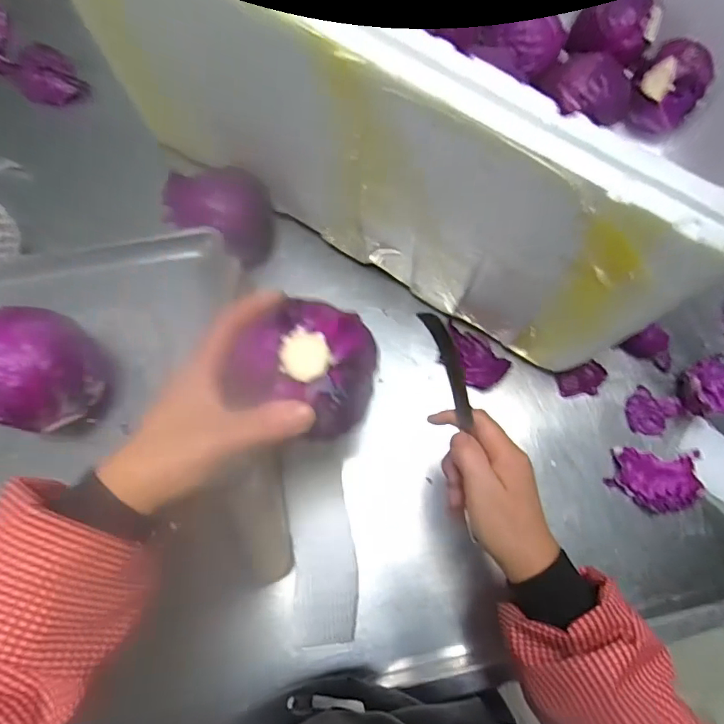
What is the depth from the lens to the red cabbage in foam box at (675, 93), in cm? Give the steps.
Opposite edges: (701, 44), (634, 131)
Real size parallel to the image plane ≈ 12.1 cm
Apparent size = √((701 - 634)² + (131 - 44)²) = 110 px
Focal length ≈ 480 px
Depth = focal length · real size / apparent size = 480 · 12.1 / 110 = 52.8 cm
